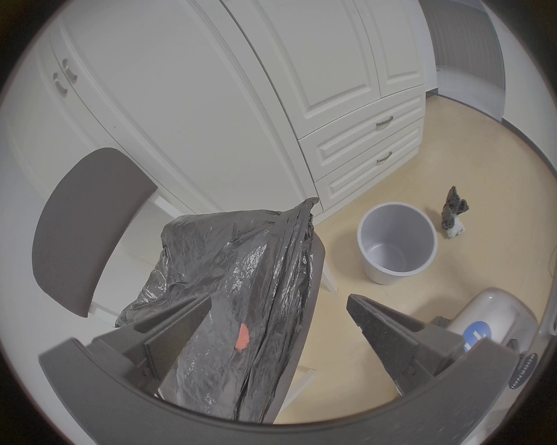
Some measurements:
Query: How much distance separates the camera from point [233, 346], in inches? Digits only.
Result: 5.8
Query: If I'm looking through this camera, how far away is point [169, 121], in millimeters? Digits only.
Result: 267
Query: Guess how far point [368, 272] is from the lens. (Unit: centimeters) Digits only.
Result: 46.4
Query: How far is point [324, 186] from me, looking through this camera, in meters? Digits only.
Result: 0.589
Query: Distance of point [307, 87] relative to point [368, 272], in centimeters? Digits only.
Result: 61.2
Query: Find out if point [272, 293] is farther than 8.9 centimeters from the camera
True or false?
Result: true
